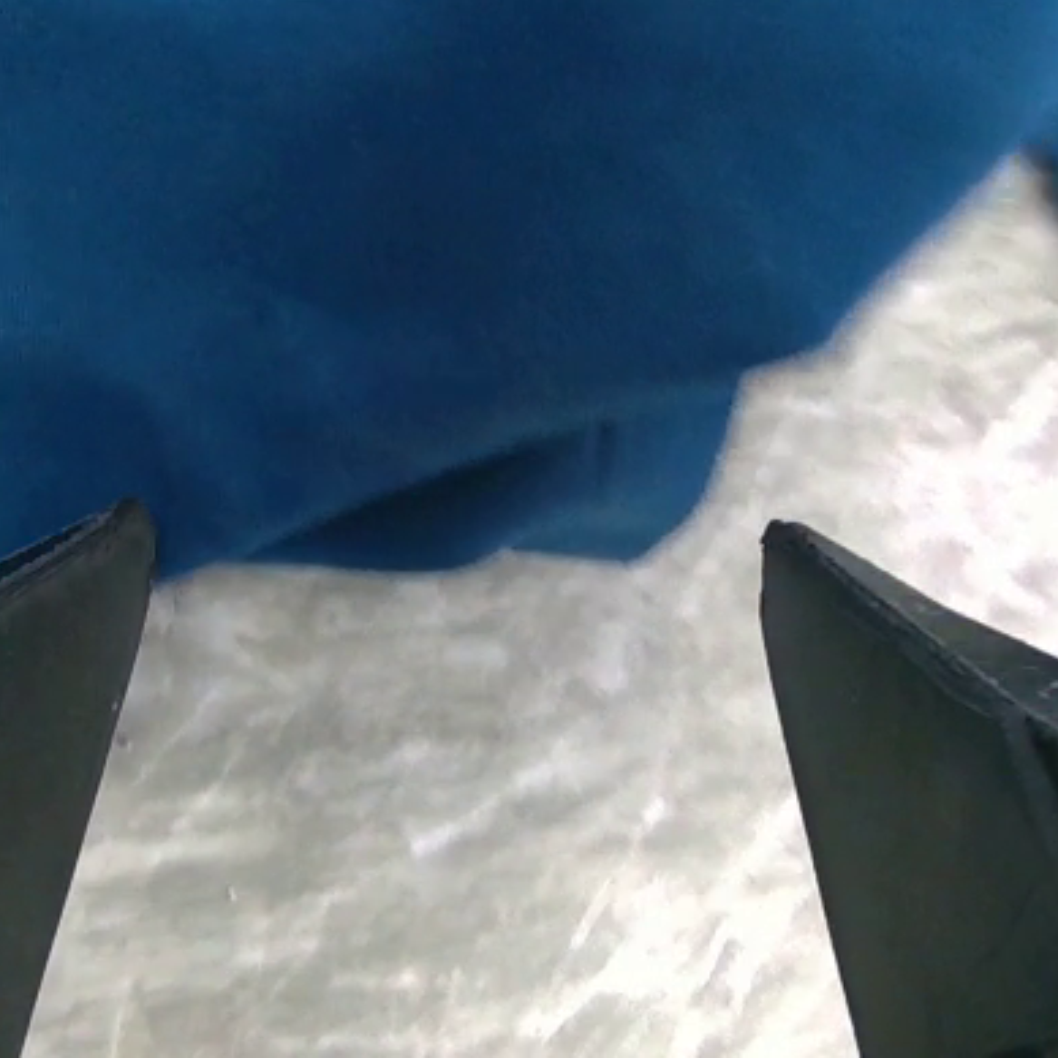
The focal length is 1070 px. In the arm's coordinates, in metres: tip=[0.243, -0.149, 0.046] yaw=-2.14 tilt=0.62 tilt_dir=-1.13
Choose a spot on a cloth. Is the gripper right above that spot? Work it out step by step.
Cloth: pixel (319, 153)
Spot straight below the gripper: (397, 460)
Gap right in the image ≈ -0.009 m
Gap up in the image ≈ 0.050 m
Image right, in the arm's axes = (cos(yaw), sin(yaw)) = (cos(-2.14), sin(-2.14)) = (-0.539, -0.842)
Image up, in the arm's axes = (-sin(yaw), cos(yaw)) = (0.842, -0.539)
Move = gap right × image right + gap up × image up = -0.009 × (-0.539, -0.842) + 0.050 × (0.842, -0.539) = (0.047, -0.019) m
New position = tip + move = (0.243, -0.149) + (0.047, -0.019) = (0.290, -0.168) m
Length of the move = √(0.047² + (-0.019)²) = 0.051 m
Lined up (within 0.02 m)? 0.051 ≥ 0.02, so no
